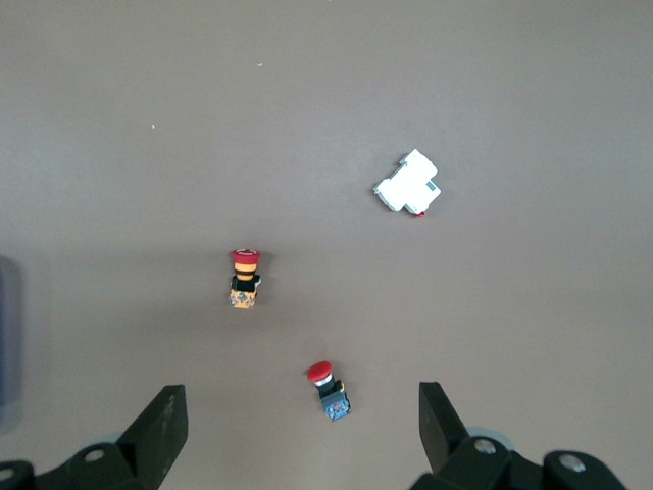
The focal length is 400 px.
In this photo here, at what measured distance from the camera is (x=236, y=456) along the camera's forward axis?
593 millimetres

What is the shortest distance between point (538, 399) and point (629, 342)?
6.46 inches

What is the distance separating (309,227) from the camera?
1.832ft

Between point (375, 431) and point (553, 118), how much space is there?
0.526 metres

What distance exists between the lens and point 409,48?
53.5 cm

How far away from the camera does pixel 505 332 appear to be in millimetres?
590

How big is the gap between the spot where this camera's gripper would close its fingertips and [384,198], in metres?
0.395

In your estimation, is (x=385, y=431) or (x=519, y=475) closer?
(x=519, y=475)

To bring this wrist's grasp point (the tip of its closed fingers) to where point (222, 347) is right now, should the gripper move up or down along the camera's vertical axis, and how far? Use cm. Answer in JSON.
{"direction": "down", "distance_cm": 8.7}

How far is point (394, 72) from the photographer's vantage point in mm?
538

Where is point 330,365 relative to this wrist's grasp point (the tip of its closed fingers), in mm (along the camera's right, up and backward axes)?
(13, -113, -407)

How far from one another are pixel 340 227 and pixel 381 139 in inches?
5.29

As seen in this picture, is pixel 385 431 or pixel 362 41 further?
pixel 385 431

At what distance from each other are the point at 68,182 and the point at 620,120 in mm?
779

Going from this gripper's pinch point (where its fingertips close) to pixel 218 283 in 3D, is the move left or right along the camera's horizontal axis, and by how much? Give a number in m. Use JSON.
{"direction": "left", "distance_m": 0.145}

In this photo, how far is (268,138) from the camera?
541 millimetres

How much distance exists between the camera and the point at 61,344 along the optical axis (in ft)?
1.837

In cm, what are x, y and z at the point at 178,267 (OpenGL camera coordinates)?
(-21.3, -3.0, -55.6)

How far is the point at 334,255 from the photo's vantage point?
0.565m

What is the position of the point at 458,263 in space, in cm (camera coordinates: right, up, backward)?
(18.9, -2.5, -57.4)

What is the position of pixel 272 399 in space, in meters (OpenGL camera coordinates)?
(-0.083, -0.227, -0.585)

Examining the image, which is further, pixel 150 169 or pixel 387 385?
pixel 387 385

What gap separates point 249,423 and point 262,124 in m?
0.435

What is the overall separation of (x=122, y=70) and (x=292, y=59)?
0.226 m

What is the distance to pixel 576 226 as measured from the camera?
0.575 metres
